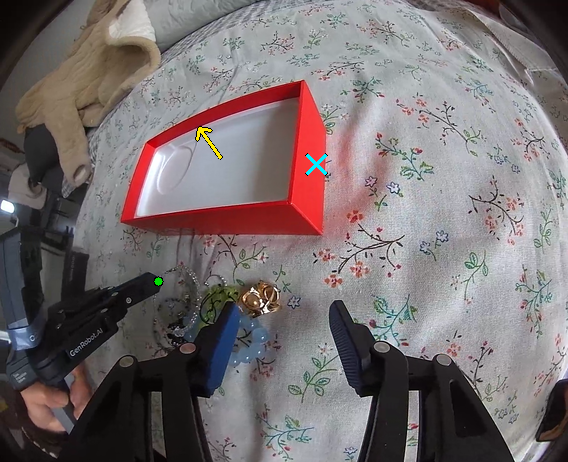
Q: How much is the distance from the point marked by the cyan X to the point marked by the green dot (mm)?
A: About 171 millimeters, straight-line.
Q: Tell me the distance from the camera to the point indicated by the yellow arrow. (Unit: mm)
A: Maybe 161 millimeters.
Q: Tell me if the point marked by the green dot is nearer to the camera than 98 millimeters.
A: no
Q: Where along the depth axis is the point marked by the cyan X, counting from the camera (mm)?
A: About 131 millimeters.
